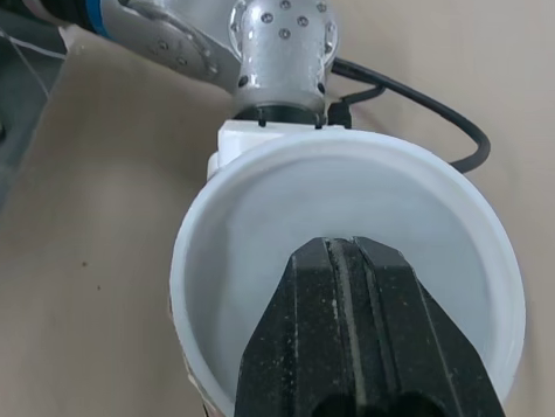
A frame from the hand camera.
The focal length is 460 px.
What's the straight distance from pixel (x=33, y=379) over to pixel (x=272, y=255)?
A. 6.9in
B. 4.8in
A
Distance between pixel (x=84, y=279) and pixel (x=39, y=334) please
A. 1.9in
B. 2.7in
C. 4.0in
D. 1.3in
D
What is the depth value of pixel (x=84, y=279)?
A. 18.1in
B. 9.3in
C. 68.6in
D. 35.2in
B
Pixel (x=143, y=193) is how far from the camera?
A. 10.3in
B. 14.9in
C. 7.0in
D. 4.8in
A
So how far away from us is pixel (x=39, y=334) in this picture?
A. 14.0in
B. 8.8in
C. 22.2in
B
